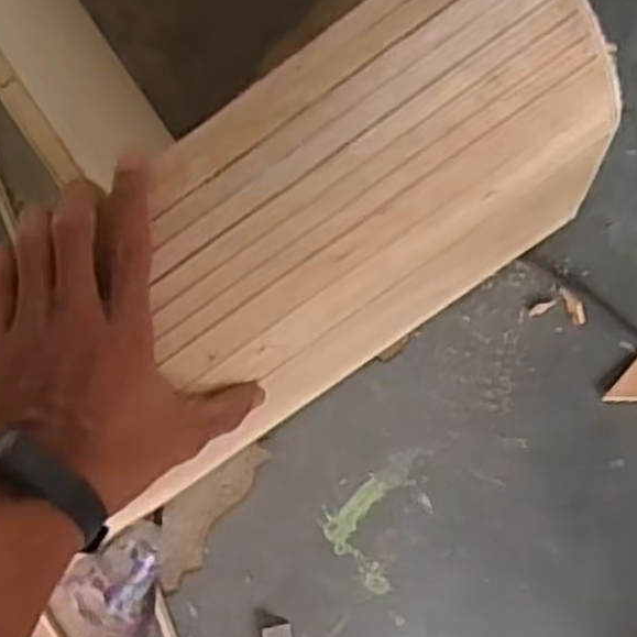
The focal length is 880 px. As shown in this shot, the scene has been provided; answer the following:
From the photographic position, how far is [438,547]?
0.756 metres

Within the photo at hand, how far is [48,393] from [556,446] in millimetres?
476

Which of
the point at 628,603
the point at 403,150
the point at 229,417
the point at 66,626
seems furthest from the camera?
the point at 66,626

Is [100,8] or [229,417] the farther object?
[100,8]

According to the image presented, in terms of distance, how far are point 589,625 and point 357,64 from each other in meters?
0.545

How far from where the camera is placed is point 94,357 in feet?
1.336

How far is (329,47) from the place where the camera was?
410 mm

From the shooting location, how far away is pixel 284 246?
43.4 centimetres

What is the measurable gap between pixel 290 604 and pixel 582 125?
509 millimetres

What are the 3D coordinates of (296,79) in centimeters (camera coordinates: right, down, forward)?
(-0.9, -10.9, 41.2)

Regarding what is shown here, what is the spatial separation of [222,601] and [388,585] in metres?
0.152

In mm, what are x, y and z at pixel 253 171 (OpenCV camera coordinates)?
(-30, -69, 422)

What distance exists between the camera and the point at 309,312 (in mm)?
463

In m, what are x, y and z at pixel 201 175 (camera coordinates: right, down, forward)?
(-0.054, -0.066, 0.419)

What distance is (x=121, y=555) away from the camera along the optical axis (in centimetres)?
77.6

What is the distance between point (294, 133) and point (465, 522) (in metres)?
0.449

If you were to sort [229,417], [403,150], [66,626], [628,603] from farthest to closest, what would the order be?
[66,626] > [628,603] > [229,417] > [403,150]

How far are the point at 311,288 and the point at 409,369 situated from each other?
1.092ft

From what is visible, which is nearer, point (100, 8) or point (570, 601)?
point (570, 601)

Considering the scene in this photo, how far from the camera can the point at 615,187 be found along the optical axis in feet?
2.481

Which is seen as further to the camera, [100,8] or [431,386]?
[100,8]

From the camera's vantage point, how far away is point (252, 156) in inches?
16.53

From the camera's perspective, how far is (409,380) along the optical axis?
0.767 m
